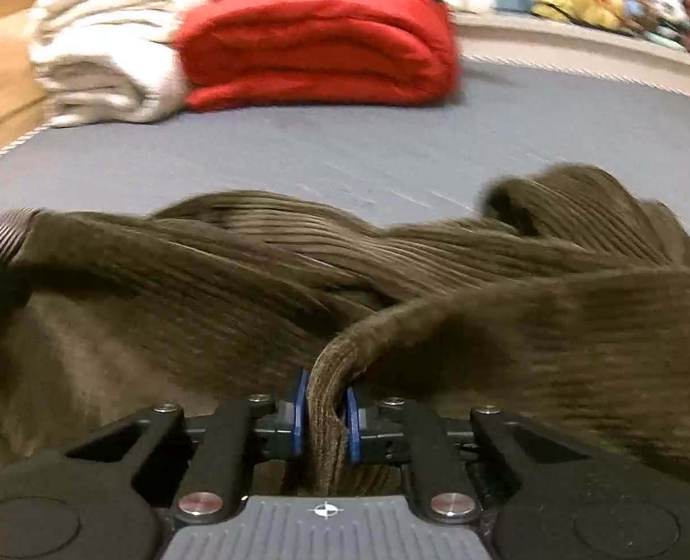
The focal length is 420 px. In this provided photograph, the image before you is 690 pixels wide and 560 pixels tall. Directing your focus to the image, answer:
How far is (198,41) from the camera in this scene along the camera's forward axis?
75.3 centimetres

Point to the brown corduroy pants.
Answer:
[240, 286]

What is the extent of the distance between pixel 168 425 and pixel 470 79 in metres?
1.07

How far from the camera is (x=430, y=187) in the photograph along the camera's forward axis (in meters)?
0.47

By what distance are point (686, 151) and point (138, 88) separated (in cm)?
114.0

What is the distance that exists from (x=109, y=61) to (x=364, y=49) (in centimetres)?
61.1

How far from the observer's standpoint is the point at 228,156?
0.62 metres

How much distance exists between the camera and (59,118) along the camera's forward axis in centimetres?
99.3

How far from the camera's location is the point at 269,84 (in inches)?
31.64

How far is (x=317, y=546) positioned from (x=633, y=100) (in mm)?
1160

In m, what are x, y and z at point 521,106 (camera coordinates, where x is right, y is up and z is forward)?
(0.351, 0.342, 0.744)

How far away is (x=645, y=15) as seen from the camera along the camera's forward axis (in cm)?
94.5

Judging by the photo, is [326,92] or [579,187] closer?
[579,187]

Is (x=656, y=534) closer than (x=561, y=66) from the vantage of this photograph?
Yes

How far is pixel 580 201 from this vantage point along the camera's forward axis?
0.724ft

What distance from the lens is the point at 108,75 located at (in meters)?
0.85

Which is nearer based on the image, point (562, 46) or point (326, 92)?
point (326, 92)

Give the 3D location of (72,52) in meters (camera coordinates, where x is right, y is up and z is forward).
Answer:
(-0.699, 0.593, 0.821)
